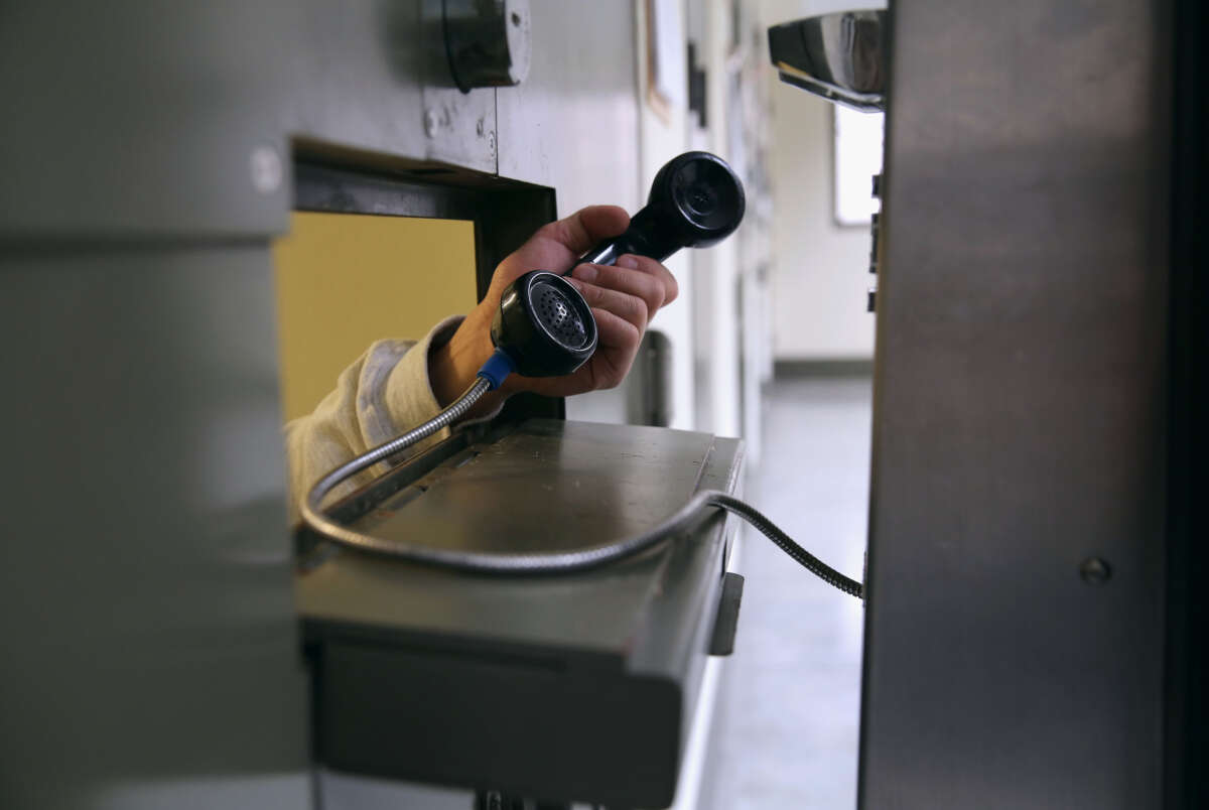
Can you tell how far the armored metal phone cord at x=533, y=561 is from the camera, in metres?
0.952
